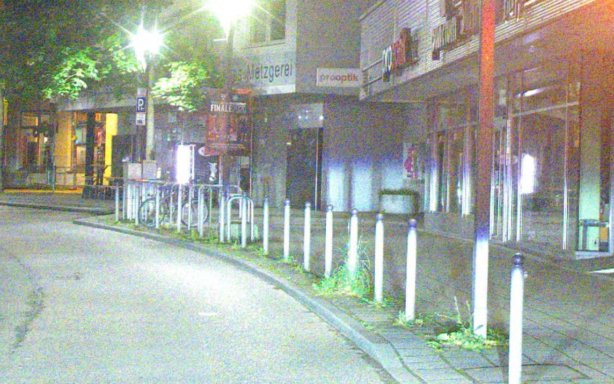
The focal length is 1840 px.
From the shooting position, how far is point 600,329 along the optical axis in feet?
53.3

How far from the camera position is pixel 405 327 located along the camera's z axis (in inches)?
632

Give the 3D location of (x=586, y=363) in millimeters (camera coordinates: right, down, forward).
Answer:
(2040, 1246, 13516)

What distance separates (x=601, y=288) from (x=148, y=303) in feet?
17.5

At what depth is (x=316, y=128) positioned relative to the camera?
170 ft

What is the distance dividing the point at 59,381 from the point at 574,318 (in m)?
6.17

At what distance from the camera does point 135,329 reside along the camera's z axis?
55.4ft

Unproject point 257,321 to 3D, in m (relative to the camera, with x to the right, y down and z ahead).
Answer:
(-0.48, 1.23, 17.68)

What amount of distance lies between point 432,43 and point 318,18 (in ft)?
57.5

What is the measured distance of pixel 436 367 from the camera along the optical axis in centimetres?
1345

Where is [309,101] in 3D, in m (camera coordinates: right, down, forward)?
(0.08, -2.60, 53.06)

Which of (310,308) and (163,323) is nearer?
(163,323)

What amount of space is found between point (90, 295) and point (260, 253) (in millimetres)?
7102

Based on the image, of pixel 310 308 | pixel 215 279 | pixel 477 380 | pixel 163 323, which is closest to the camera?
pixel 477 380

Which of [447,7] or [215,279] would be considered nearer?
[215,279]

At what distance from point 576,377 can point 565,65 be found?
17.8 meters

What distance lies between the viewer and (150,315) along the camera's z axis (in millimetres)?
18205

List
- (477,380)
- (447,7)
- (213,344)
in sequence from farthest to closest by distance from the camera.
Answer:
(447,7) > (213,344) > (477,380)

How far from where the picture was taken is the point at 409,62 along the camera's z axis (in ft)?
115

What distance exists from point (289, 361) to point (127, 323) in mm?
3692

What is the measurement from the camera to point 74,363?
13855mm

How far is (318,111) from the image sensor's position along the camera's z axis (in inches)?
2062
